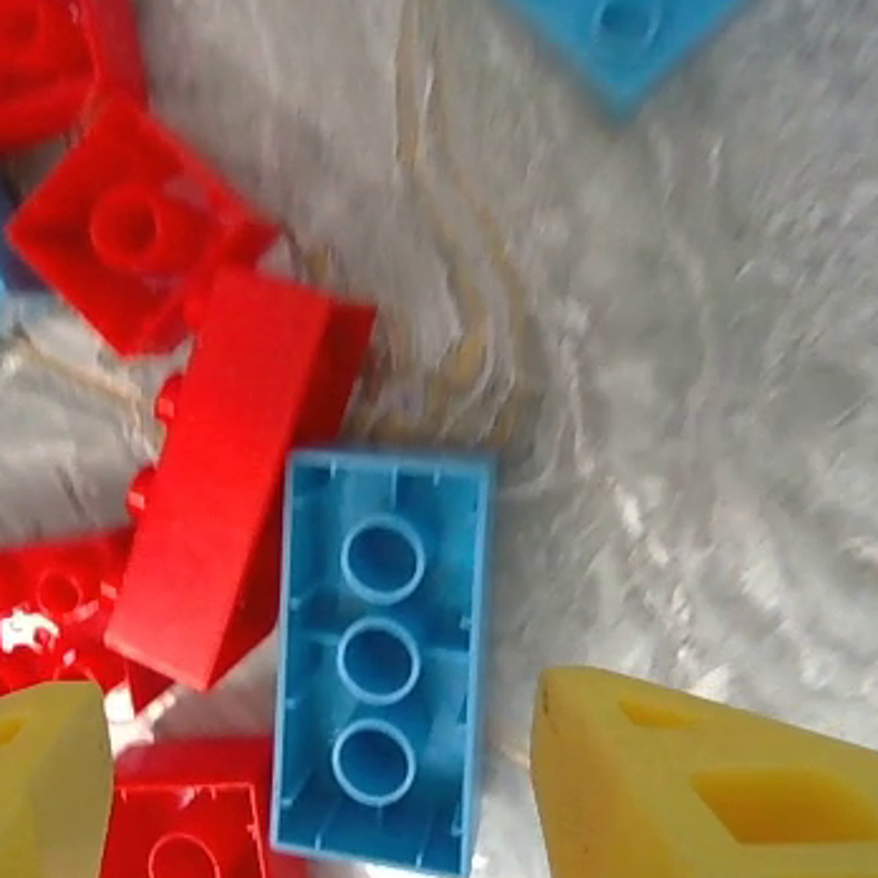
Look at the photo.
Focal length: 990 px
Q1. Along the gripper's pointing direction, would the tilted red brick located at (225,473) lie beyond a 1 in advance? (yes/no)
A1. Yes

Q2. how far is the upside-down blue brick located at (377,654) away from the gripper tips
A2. ~2.5 in

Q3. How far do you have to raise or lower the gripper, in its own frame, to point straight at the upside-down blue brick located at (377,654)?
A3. Down: 1.5 in

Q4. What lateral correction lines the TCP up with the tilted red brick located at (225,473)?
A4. Left: 0.5 in

